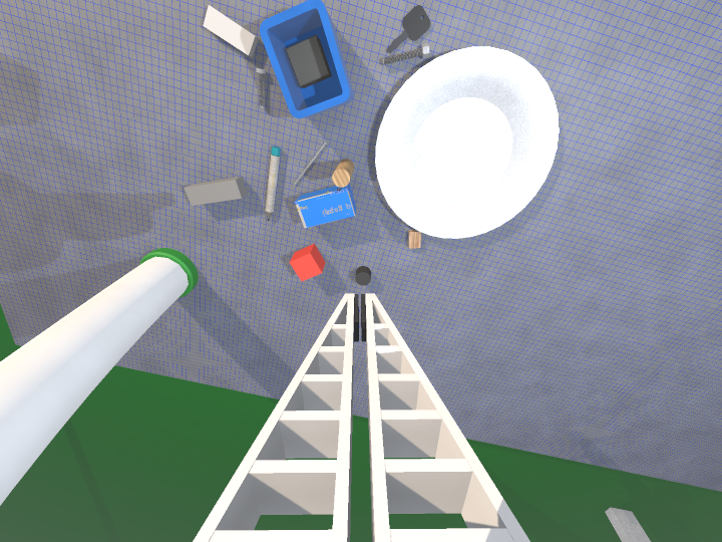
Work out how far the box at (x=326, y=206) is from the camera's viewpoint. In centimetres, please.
about 42.8 centimetres
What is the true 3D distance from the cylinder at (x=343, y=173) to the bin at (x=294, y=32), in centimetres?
about 16.7 centimetres
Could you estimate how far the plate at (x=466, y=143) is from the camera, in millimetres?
about 416 millimetres
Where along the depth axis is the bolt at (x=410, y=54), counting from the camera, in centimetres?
about 36.9 centimetres
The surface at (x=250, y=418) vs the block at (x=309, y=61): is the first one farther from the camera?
yep
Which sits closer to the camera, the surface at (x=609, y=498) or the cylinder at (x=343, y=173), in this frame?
the cylinder at (x=343, y=173)
